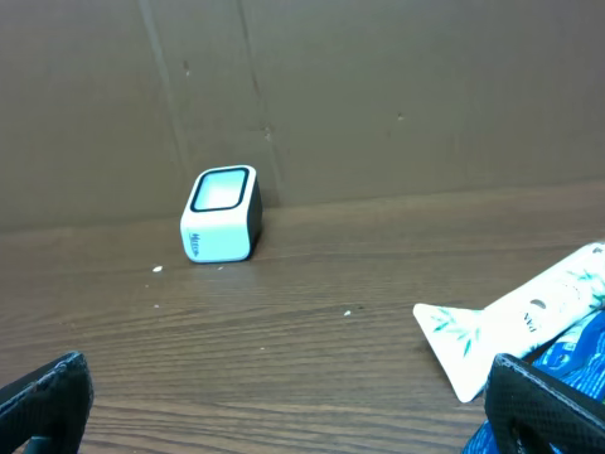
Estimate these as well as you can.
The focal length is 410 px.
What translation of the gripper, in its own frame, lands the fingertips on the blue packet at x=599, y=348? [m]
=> 0.198 m right, then 0.107 m down, then 0.131 m forward.
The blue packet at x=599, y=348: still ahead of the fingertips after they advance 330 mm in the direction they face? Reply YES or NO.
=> NO.
